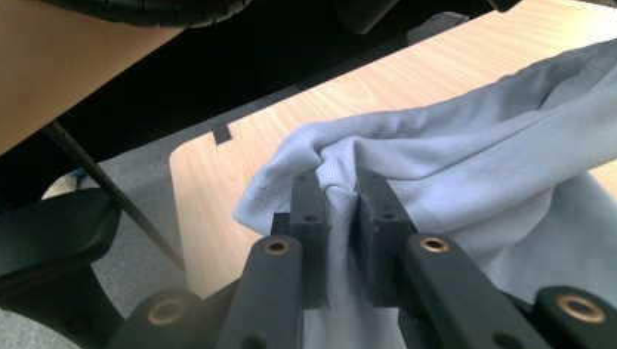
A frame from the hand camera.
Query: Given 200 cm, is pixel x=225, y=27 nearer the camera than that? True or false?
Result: true
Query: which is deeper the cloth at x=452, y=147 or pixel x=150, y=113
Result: Pixel x=150, y=113 is further away.
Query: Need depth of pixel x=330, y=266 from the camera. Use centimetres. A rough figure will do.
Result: Roughly 9 cm from the viewpoint.
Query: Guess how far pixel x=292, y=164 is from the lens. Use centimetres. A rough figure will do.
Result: Maybe 12 cm.
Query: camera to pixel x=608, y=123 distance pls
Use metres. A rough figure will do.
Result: Pixel x=608, y=123 sits about 0.13 m away.
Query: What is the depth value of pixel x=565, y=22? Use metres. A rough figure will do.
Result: It's about 0.42 m away.
